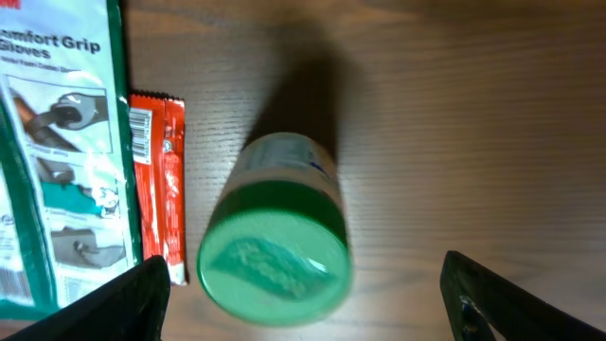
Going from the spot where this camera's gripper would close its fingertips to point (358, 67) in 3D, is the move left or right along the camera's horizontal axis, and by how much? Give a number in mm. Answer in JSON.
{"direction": "right", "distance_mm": 32}

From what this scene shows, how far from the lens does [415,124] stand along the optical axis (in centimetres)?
18.3

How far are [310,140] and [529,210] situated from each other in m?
0.161

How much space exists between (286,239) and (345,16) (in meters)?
0.116

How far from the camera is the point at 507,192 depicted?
7.99 inches

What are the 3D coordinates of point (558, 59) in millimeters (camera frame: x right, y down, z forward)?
(140, -60, 165)

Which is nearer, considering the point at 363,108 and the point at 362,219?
the point at 363,108

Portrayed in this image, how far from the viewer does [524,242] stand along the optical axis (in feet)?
0.728

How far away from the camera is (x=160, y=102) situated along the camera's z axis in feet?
0.584

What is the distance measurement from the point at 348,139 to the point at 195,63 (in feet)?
0.324

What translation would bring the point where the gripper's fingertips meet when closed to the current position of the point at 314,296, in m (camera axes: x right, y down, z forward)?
(0.006, 0.018, 0.034)

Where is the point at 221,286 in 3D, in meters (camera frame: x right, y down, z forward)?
(-0.033, 0.049, 0.129)

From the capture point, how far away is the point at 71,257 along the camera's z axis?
0.219 meters

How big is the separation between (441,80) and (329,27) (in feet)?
0.227

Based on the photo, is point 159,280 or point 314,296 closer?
point 159,280

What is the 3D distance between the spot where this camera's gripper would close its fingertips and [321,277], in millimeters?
33

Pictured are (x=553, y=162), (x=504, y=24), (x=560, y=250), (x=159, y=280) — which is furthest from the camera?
(x=560, y=250)

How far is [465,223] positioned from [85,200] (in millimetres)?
256

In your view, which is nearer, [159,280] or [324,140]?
[159,280]

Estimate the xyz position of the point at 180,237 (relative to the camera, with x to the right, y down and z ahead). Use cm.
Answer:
(-8.6, 4.9, 22.1)

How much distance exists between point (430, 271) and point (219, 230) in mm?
185

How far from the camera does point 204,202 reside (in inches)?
8.41

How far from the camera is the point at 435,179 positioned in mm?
200

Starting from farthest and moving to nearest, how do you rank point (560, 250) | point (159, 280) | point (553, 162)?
1. point (560, 250)
2. point (553, 162)
3. point (159, 280)

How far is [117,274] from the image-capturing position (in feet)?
0.739

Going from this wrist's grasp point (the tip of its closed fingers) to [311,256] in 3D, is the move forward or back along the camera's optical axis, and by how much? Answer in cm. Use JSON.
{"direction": "forward", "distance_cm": 2.7}

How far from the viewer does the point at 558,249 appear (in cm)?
22.4
